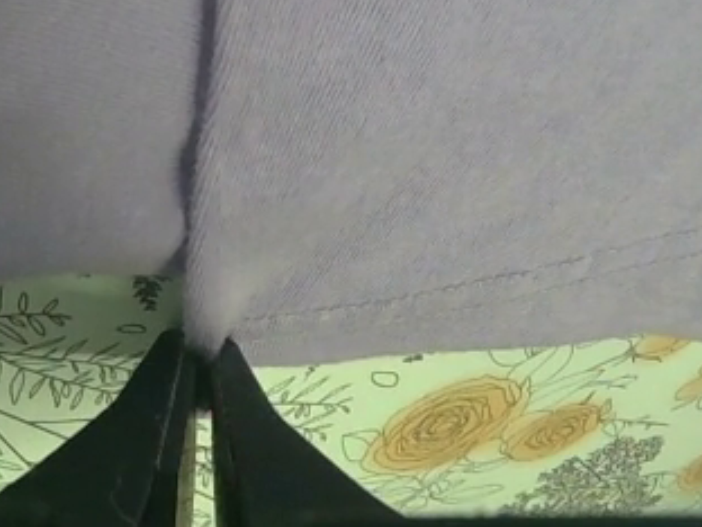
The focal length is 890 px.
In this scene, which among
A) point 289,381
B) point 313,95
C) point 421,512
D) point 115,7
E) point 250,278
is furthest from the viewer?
point 421,512

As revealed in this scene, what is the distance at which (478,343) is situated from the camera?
7.24 inches

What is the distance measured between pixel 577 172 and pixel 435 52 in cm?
4.2

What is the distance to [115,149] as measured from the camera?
112mm

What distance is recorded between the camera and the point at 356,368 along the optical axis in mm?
178

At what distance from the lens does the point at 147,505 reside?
7.6cm

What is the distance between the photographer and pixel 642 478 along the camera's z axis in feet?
0.984

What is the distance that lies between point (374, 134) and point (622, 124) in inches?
1.77

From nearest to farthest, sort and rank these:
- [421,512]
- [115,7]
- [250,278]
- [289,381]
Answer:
1. [115,7]
2. [250,278]
3. [289,381]
4. [421,512]

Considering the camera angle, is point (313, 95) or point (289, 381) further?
point (289, 381)

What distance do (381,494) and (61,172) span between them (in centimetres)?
14.8

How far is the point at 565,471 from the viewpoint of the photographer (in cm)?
26.9

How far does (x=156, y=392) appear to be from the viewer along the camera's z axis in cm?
11.0

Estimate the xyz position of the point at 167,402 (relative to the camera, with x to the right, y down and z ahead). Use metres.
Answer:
(-0.022, 0.017, 0.107)

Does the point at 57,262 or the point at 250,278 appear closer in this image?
the point at 57,262

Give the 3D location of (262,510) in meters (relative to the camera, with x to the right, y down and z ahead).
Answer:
(-0.008, 0.021, 0.076)

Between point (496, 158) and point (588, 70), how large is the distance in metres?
0.018

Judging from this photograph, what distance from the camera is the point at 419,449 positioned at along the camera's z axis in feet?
0.718

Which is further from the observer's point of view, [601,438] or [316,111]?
[601,438]

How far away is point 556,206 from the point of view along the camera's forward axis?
159mm

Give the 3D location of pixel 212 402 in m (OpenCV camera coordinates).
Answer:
(-0.017, 0.017, 0.108)

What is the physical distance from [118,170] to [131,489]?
0.049m
